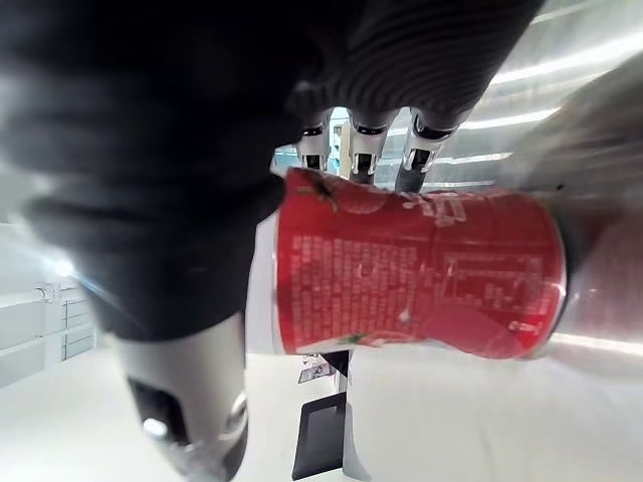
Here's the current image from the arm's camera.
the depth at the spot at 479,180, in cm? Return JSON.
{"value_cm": 16.2}
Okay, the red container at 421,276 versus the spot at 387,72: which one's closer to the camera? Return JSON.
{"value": "spot at 387,72"}
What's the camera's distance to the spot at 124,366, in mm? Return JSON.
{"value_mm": 61}
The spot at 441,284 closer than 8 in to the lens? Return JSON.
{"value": true}
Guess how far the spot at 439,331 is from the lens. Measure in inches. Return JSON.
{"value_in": 3.8}
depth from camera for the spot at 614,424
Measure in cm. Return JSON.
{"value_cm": 11.1}
